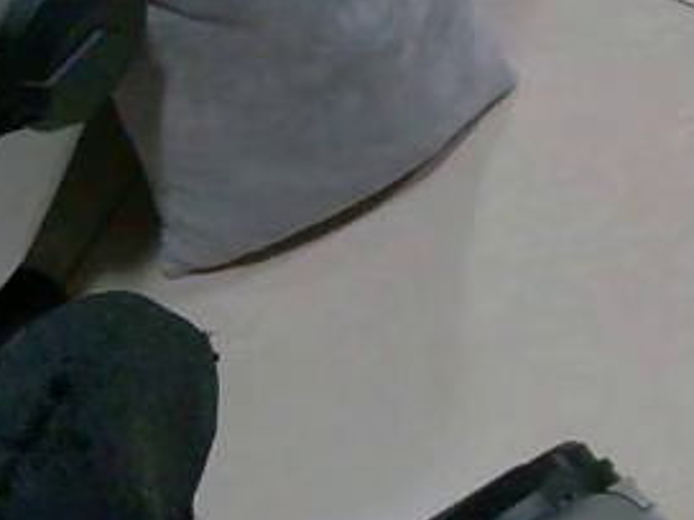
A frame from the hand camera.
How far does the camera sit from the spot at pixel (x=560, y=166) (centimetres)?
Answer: 71.6 centimetres
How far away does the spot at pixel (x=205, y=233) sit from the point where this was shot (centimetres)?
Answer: 62.8 centimetres
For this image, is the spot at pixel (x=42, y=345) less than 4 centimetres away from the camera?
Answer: no
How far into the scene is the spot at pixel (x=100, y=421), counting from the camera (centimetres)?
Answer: 8.0 centimetres
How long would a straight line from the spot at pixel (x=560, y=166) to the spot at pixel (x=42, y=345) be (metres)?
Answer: 0.657 metres
